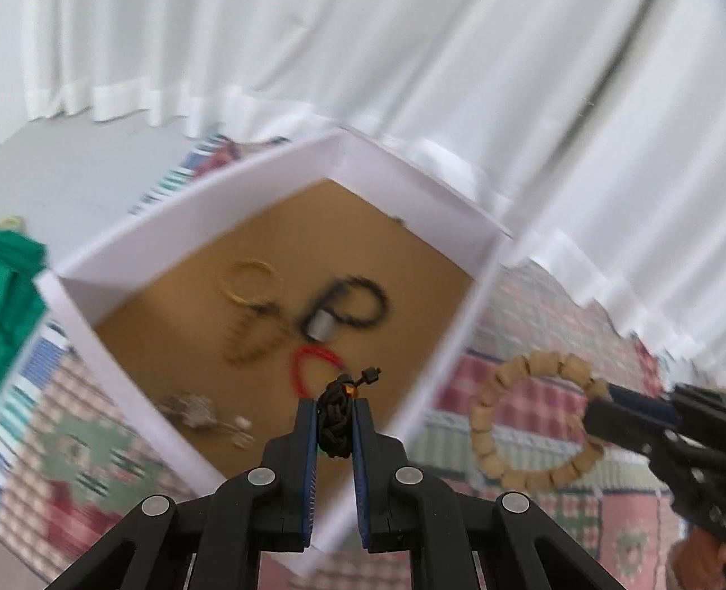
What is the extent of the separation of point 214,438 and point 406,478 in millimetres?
252

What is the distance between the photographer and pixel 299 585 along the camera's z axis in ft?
0.69

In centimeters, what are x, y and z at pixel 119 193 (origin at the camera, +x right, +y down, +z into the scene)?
(-36.1, -16.3, 41.3)

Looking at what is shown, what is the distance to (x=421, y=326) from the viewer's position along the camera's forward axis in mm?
423

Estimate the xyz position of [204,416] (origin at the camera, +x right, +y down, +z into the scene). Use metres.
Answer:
(-0.136, 0.104, 0.263)

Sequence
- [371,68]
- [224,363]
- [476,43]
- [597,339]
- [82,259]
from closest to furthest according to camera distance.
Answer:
1. [82,259]
2. [224,363]
3. [476,43]
4. [371,68]
5. [597,339]

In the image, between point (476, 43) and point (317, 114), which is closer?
point (476, 43)

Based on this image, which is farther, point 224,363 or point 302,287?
point 302,287

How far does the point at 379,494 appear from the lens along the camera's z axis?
0.07 meters

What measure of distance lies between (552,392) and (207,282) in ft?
1.60

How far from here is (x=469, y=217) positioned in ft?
1.55

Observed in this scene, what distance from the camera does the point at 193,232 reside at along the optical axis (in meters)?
0.35

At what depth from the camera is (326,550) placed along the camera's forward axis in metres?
0.16

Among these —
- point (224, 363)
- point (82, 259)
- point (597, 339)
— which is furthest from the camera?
point (597, 339)

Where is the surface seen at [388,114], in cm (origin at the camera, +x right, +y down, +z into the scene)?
(4.9, -30.7, 53.1)

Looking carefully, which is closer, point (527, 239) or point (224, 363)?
point (224, 363)

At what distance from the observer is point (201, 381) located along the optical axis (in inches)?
11.51

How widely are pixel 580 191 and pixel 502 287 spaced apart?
0.22 metres

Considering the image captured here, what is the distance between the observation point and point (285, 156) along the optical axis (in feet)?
1.36

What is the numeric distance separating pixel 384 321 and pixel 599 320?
20.21 inches

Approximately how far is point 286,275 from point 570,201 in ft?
1.52

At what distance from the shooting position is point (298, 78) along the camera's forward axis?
49.2cm

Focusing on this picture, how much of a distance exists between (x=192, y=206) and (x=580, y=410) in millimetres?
594
